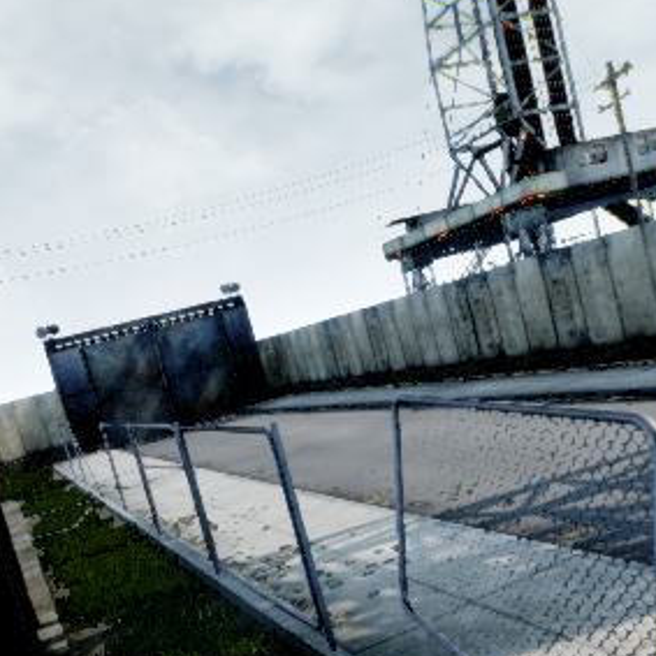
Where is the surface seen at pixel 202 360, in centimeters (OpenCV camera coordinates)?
(-705, 209, 4064)

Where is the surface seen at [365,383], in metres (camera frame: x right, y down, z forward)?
(1.54, 2.79, 33.67)

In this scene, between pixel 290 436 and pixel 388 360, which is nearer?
pixel 290 436

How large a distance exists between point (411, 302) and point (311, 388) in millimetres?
11465

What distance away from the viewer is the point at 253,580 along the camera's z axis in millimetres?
9055

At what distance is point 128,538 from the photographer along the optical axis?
46.2 feet

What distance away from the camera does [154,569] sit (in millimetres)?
11361

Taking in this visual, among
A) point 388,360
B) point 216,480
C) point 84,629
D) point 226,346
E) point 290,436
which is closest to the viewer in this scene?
point 84,629

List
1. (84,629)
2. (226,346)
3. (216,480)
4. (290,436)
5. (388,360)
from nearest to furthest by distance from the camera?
1. (84,629)
2. (216,480)
3. (290,436)
4. (388,360)
5. (226,346)

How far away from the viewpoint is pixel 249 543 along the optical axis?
11.3 m

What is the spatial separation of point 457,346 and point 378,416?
459cm

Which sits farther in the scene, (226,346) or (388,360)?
(226,346)

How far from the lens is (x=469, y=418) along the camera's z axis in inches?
758

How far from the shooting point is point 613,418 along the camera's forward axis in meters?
3.78

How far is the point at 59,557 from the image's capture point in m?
13.7

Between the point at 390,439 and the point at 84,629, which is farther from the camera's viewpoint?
the point at 390,439

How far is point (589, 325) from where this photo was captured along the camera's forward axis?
70.4 feet

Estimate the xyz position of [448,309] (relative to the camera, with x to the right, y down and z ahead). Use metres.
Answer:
(4.15, -0.40, 27.08)

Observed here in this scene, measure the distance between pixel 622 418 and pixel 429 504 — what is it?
27.7 feet

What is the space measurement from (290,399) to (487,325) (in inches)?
591

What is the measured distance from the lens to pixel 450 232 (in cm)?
4031

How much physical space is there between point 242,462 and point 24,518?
6.62 meters

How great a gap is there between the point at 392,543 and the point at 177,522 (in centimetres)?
585
